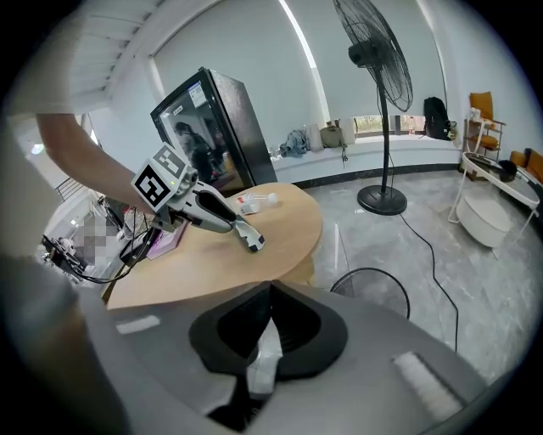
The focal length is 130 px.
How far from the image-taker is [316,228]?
27.7cm

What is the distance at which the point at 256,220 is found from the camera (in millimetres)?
380

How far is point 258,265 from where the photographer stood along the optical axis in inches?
9.89

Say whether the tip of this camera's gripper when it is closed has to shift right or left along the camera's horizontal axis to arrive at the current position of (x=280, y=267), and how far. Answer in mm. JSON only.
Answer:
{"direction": "right", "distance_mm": 26}

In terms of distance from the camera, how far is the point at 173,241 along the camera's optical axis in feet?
1.348

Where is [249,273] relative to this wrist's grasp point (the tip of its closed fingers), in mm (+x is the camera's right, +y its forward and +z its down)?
(-33, 136, 54)

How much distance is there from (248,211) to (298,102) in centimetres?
134.3

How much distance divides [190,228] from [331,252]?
73.5 centimetres

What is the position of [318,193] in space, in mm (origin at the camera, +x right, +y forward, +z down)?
(485, 1229, -257)

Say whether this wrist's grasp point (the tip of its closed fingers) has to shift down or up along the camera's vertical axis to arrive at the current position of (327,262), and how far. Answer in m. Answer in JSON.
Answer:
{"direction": "down", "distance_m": 0.186}

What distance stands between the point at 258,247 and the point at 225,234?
0.151 metres

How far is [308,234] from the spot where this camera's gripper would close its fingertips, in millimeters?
190

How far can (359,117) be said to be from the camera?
97.5 centimetres

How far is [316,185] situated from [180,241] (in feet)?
4.309

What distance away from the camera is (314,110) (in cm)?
103.6

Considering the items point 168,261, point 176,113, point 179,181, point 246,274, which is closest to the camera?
point 179,181

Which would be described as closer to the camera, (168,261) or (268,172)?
(168,261)

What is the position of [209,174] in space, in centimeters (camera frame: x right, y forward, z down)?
(-33.7, 65.4, -24.6)

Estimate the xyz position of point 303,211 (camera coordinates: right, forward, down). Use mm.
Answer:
(90, 341, -19)

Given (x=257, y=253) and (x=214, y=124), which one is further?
(x=214, y=124)

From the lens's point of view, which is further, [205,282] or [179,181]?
[205,282]

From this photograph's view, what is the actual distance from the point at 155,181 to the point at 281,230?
26.6cm

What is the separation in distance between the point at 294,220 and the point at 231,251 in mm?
178

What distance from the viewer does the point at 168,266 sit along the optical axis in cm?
34.4

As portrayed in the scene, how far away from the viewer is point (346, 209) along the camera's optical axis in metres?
0.921

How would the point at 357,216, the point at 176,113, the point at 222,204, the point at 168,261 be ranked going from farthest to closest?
the point at 357,216 → the point at 176,113 → the point at 168,261 → the point at 222,204

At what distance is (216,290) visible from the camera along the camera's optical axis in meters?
0.231
